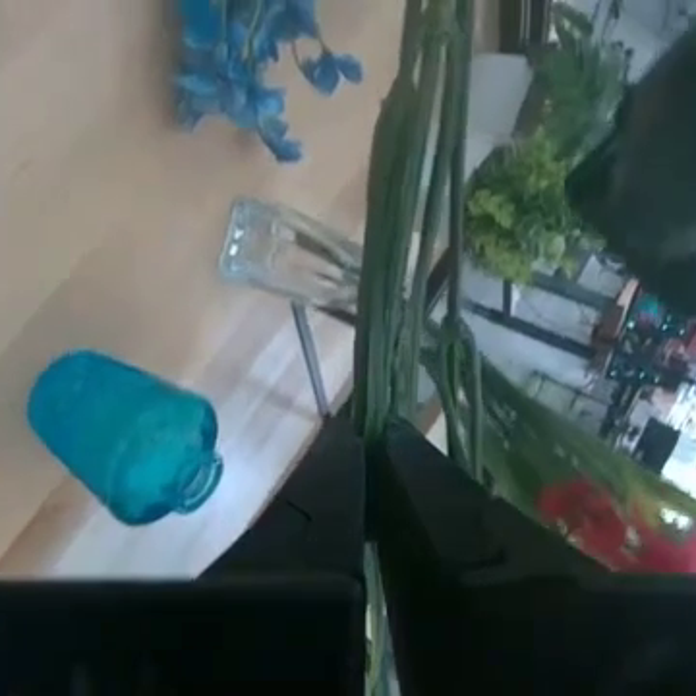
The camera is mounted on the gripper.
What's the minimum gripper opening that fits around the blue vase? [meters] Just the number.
0.062

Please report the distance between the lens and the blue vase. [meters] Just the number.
0.288

